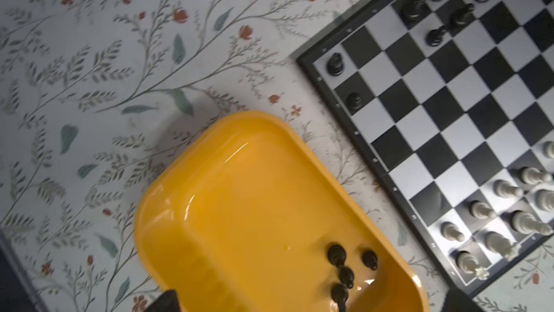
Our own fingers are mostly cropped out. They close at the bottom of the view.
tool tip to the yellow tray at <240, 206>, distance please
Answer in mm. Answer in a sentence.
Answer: It's 216 mm.
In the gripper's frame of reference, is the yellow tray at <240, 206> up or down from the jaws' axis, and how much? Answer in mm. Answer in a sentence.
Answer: Shift 99 mm down.
